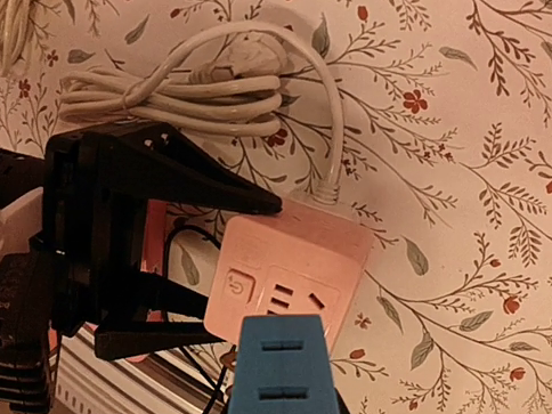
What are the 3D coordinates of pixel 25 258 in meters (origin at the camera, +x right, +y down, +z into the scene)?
(-0.086, 0.018, 0.114)

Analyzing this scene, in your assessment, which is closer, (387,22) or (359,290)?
(387,22)

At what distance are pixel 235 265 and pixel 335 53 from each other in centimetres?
14.2

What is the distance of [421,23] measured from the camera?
204 mm

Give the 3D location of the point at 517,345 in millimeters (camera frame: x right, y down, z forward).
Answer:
(162, 94, 217)

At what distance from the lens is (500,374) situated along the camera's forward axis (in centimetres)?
22.3

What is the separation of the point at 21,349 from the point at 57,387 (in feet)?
1.163

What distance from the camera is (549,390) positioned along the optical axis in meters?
0.214

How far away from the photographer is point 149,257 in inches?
10.06

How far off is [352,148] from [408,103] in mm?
44

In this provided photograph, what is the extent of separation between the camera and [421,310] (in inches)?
9.16

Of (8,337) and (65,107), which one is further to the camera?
(65,107)

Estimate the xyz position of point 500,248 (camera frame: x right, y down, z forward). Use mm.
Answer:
(138, 26, 212)

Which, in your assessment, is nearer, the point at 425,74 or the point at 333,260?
the point at 333,260

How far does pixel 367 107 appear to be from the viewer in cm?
22.2

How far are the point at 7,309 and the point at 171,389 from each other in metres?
0.247

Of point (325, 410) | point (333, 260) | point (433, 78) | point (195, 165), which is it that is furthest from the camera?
point (433, 78)

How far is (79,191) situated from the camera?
0.483ft

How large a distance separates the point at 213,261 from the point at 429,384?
0.175m

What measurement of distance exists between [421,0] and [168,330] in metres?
0.233

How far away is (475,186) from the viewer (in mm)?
211

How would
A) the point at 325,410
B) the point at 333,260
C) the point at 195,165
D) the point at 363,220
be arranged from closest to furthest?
the point at 325,410
the point at 333,260
the point at 195,165
the point at 363,220

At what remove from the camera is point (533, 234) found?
20.5 centimetres
